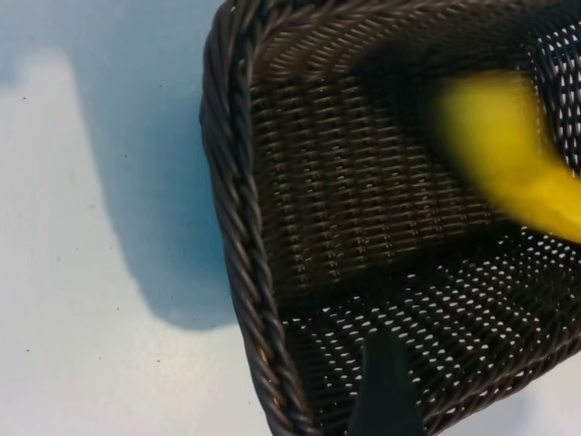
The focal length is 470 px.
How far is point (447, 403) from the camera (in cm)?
17.9
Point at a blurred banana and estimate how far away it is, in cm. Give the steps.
Location: (508, 153)
Endpoints: (468, 77), (549, 233)
Apparent size = sqrt((549 - 468)**2 + (233 - 77)**2) = 176 px
Physical size ~ 9.4 cm
Distance from the camera = focal length * physical size / apparent size = 470 * 9.4 / 176 = 25.1 cm
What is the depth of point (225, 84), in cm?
13.5
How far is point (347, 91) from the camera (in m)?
0.22
